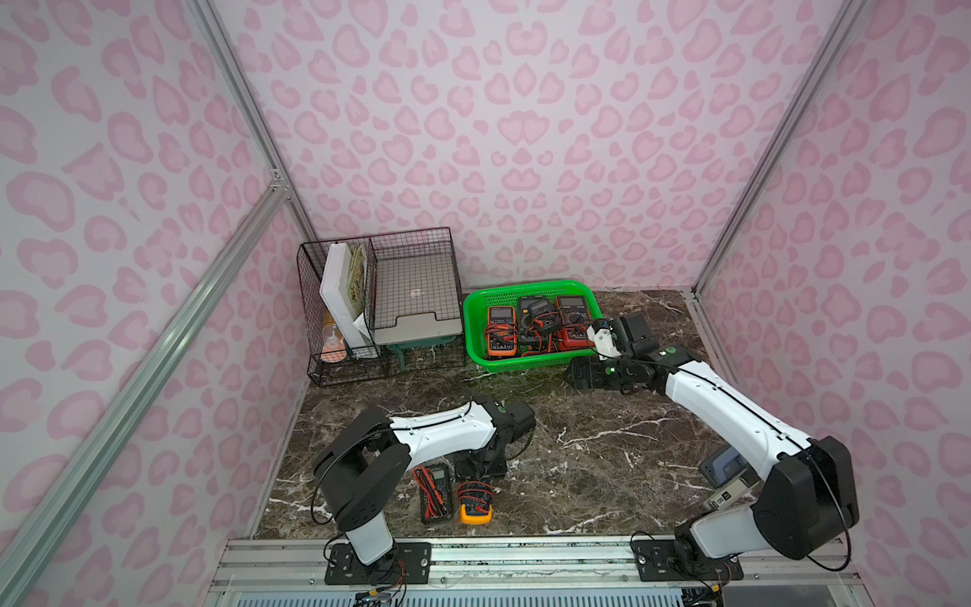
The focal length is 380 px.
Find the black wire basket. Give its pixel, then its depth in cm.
(357, 294), 97.6 cm
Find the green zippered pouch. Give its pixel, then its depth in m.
(417, 298), 0.934 m
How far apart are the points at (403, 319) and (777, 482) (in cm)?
73.9
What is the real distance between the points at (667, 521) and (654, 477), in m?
0.090
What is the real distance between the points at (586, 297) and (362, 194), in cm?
67.6
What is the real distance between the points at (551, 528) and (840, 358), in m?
0.691
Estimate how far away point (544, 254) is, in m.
1.161
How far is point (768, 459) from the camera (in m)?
0.446
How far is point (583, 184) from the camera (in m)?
0.992
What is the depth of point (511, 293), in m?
1.115
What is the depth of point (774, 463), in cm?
44.0
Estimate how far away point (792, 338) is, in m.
0.896
